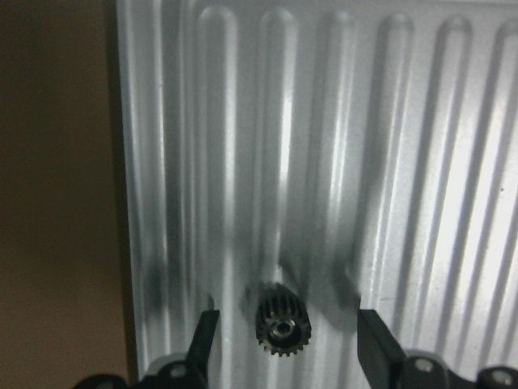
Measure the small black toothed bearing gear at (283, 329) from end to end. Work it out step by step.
Physical size ≈ 2.6 cm
Edge pixels: (283, 286), (283, 354)
Apparent size = 354 - 286 = 68 px
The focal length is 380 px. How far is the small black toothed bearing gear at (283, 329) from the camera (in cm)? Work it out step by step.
Distance from the camera = focal length × physical size / apparent size = 380 × 2.6 / 68 = 14.5 cm
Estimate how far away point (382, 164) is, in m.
0.139
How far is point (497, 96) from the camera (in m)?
0.133
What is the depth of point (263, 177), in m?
0.141
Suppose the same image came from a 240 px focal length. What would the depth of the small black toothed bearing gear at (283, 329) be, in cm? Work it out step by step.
Distance from the camera = focal length × physical size / apparent size = 240 × 2.6 / 68 = 9.2 cm
